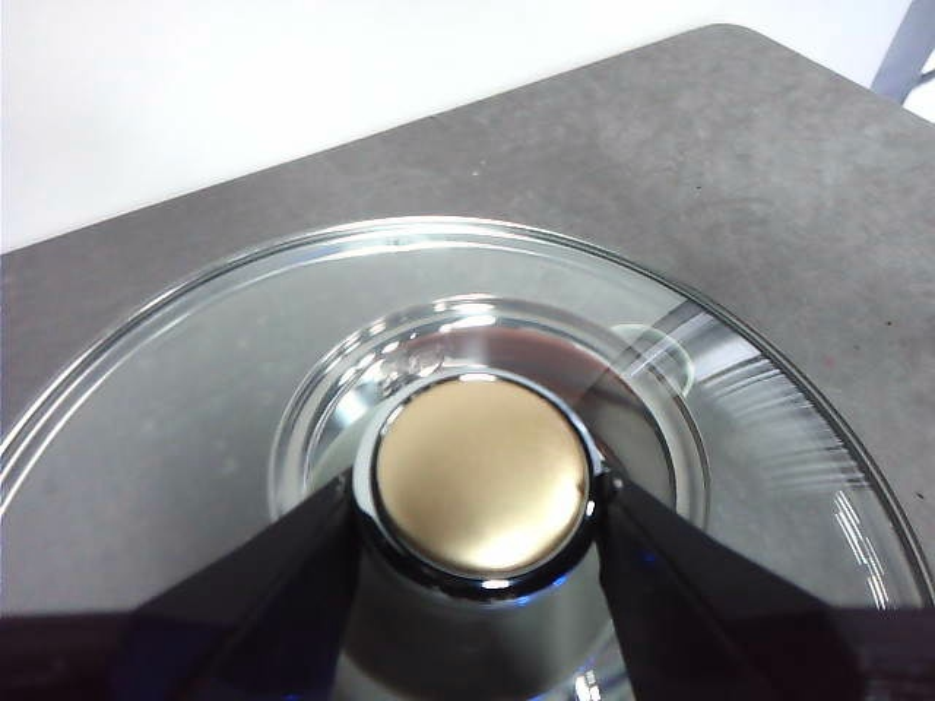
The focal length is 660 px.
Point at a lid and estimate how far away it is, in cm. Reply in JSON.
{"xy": [716, 419], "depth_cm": 20.9}
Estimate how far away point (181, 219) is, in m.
0.722
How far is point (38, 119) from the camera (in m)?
0.605
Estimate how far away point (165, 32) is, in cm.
62.1
